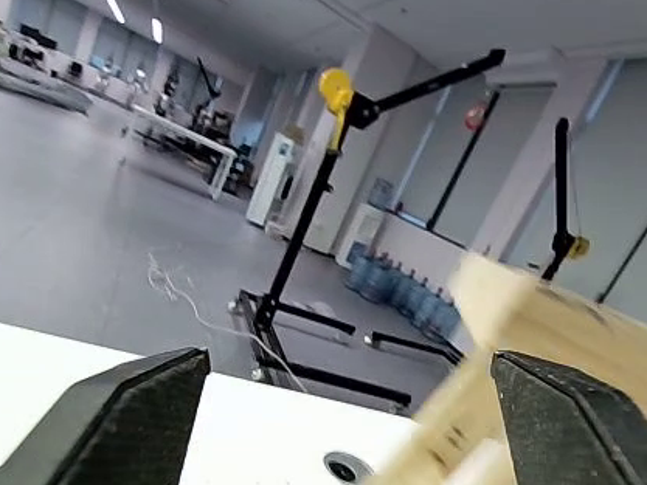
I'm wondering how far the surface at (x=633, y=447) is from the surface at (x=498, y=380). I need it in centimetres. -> Roughly 3.9 cm.
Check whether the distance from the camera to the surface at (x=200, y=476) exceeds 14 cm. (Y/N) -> Y
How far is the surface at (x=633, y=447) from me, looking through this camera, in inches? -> The camera is 2.1 in from the surface at (x=633, y=447).
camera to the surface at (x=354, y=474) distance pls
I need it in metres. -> I'd estimate 0.409 m.
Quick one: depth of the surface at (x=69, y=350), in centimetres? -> Its depth is about 42.5 cm.
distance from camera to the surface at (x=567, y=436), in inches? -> About 2.5 in.
